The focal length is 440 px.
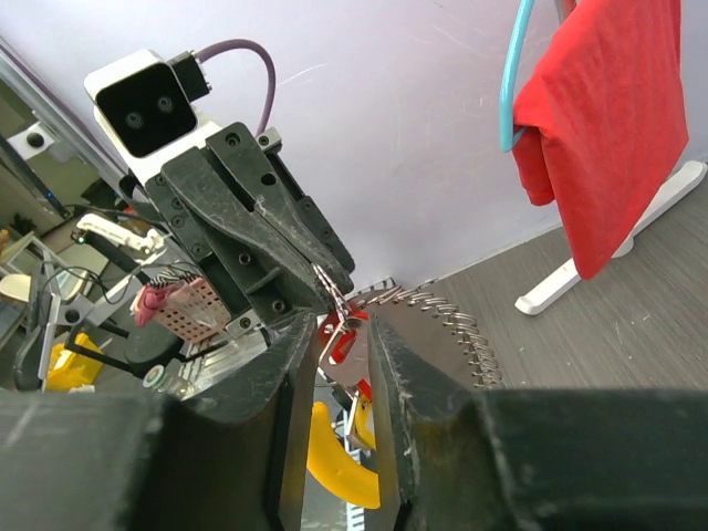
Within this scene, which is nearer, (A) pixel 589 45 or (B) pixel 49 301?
(A) pixel 589 45

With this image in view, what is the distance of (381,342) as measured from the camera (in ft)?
0.366

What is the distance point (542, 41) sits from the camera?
0.645 m

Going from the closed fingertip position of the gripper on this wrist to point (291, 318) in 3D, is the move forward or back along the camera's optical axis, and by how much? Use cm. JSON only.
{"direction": "forward", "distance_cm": 7.0}

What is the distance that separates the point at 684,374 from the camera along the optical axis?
0.508m

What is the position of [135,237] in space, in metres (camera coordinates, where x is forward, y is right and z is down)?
(1.349, -0.663, -0.104)

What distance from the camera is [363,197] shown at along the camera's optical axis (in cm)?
80.7

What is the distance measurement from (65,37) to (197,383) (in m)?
0.721

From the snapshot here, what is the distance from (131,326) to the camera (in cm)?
187.3

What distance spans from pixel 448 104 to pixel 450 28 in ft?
0.366

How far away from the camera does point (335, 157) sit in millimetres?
760

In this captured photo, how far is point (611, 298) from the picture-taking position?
2.054 ft

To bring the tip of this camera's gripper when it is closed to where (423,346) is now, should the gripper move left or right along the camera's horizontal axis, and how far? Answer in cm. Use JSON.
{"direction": "right", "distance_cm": 3.1}

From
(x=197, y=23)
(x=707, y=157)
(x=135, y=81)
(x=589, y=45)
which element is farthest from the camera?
(x=707, y=157)

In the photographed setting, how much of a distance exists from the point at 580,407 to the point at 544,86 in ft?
1.369

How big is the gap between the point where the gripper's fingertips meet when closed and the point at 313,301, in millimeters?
26

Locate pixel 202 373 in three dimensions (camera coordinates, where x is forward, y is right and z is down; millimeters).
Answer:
(1035, -347, 246)

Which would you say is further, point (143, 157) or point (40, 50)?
point (40, 50)

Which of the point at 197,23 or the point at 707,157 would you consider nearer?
the point at 197,23

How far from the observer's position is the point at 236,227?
0.638ft

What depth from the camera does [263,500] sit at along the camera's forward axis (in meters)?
0.067

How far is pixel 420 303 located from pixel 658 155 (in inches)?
20.09

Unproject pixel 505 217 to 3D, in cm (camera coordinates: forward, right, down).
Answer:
(83.4, 30.2, -10.2)

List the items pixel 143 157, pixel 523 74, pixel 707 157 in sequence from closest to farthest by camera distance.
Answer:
pixel 143 157
pixel 523 74
pixel 707 157

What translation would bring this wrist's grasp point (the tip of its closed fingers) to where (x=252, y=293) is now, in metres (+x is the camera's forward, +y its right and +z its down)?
(0.072, -0.046, -0.006)

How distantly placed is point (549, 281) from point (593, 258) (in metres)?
0.190

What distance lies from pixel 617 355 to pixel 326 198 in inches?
20.64
